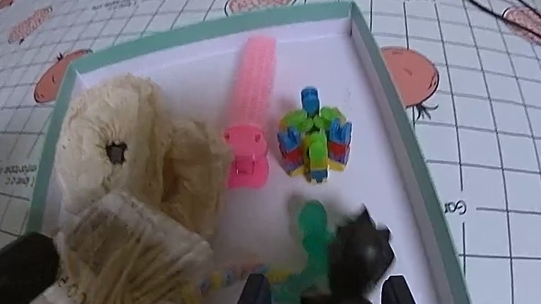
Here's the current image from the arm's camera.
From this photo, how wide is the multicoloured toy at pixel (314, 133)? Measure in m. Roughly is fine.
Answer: 0.04 m
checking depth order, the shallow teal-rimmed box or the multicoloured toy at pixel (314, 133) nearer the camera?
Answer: the multicoloured toy
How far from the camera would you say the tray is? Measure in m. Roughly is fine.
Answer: 0.26 m
